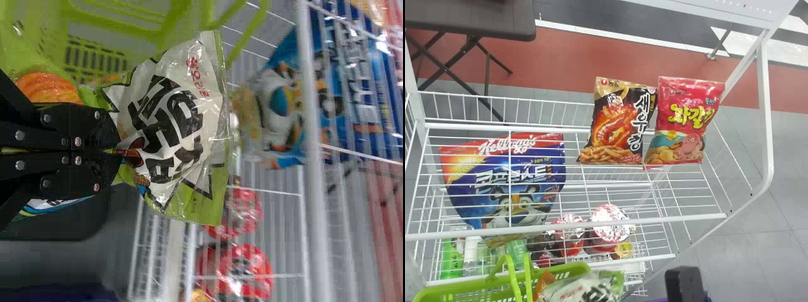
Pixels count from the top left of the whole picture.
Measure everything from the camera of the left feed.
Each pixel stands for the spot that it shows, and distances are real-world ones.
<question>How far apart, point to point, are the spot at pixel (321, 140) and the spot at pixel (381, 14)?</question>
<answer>20.6 centimetres</answer>
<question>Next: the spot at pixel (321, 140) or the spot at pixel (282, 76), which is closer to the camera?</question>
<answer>The spot at pixel (321, 140)</answer>
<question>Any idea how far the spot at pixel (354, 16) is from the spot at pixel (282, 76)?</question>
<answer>13.1 centimetres</answer>
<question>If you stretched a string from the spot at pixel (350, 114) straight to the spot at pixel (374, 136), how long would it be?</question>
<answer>4.4 centimetres</answer>
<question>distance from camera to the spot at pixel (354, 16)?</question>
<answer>36.5 centimetres</answer>
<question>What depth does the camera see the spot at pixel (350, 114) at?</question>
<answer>35.0 centimetres</answer>
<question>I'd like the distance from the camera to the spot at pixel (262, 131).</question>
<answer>45.1 centimetres</answer>
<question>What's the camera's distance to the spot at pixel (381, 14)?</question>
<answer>36.5 centimetres</answer>
